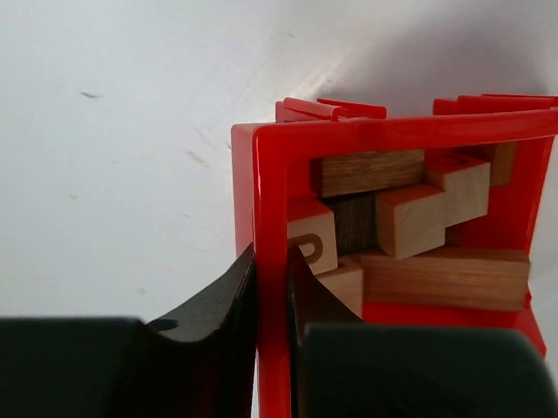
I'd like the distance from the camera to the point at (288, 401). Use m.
Looks like 0.061 m.
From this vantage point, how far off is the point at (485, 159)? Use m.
The point at (485, 159) sits about 0.196 m away.
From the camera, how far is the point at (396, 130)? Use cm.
Approximately 11.6 cm.
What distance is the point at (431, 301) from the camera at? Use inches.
The point at (431, 301) sits about 7.7 in away.
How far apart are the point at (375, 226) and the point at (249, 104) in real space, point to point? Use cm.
Somewhere around 11.5 cm.
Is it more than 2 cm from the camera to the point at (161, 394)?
yes
